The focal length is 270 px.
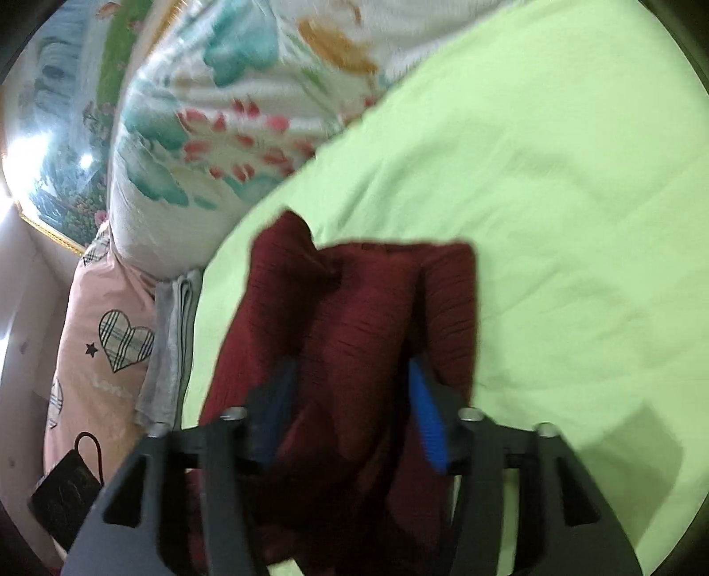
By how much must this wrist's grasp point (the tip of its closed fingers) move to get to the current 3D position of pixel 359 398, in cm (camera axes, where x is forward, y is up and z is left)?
(-2.3, -0.8, -0.2)

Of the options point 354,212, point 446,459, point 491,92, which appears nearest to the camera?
point 446,459

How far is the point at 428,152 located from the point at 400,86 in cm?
15.8

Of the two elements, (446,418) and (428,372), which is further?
(428,372)

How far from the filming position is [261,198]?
18.08 inches

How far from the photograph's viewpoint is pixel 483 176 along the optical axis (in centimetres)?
14.7

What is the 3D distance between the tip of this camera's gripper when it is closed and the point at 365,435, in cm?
3.6

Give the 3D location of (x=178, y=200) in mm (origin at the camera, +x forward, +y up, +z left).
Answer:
(451, 182, 351)

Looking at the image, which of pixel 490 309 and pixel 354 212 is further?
pixel 354 212

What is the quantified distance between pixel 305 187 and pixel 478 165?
0.257m

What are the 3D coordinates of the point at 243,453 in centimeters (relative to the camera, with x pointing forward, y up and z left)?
(6.3, -4.6, 3.1)

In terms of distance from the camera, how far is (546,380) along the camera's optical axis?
8.8 cm

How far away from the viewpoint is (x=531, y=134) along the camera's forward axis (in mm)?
121

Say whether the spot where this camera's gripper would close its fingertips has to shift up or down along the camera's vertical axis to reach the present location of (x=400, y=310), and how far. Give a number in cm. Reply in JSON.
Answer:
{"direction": "up", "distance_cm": 2.8}

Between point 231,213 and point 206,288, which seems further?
point 206,288

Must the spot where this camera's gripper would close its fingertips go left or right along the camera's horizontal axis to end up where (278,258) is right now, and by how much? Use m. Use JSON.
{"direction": "left", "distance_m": 0.035}

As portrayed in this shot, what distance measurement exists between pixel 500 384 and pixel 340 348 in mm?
75

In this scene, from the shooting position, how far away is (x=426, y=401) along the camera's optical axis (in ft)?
0.290

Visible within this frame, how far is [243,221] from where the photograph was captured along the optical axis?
0.494 m

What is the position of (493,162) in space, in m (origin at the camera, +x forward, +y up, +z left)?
(0.141, 0.081, -0.090)

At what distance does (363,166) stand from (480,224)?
0.500 ft

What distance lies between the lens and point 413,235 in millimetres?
188

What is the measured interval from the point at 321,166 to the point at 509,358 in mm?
329

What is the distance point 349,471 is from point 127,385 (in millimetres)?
868

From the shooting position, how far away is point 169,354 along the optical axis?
0.613 meters

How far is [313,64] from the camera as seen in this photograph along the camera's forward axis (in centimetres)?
25.7

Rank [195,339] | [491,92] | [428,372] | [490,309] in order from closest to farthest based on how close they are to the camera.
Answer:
[428,372] → [490,309] → [491,92] → [195,339]
